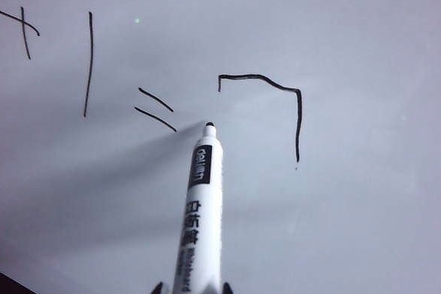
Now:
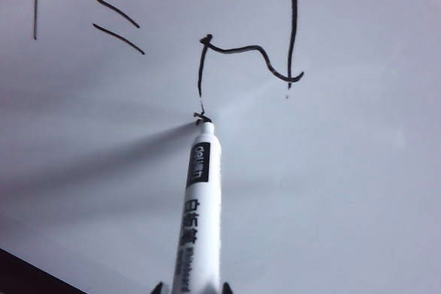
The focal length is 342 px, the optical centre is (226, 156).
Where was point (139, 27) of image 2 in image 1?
[172, 111]
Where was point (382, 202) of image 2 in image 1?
[383, 259]
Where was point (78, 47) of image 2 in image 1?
[120, 124]
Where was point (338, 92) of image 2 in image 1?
[338, 166]
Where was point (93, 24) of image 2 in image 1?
[135, 107]
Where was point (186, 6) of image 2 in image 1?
[212, 97]
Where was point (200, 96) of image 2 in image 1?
hidden
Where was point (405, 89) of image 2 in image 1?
[394, 166]
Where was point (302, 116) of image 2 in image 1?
[309, 184]
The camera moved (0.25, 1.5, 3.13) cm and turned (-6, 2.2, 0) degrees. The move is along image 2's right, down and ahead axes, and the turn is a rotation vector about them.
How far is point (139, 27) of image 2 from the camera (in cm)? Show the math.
Same point in image 1: (172, 111)
Lens distortion: small
Corrected for the turn = (172, 111) rotated by (6, -2.2, 0) degrees = (157, 73)
Parallax in y = 73 - 27 = 46 px
Pixels from centre = 73 - 156 = -83 px
Depth = (focal length · move down - pixels from centre · move ahead) / parallax = (342 · 1.5 - (-83) · 3.13) / 46 = (513 - (-259.79)) / 46 = 772.79 / 46 = 16.8 cm
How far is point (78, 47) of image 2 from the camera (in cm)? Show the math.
Same point in image 1: (120, 124)
Lens distortion: small
Corrected for the turn = (120, 124) rotated by (6, -2.2, 0) degrees = (104, 87)
Parallax in y = 87 - 47 = 40 px
Pixels from centre = 87 - 156 = -69 px
Depth = (focal length · move down - pixels from centre · move ahead) / parallax = (342 · 1.5 - (-69) · 3.13) / 40 = (513 - (-215.97)) / 40 = 728.97 / 40 = 18.2 cm
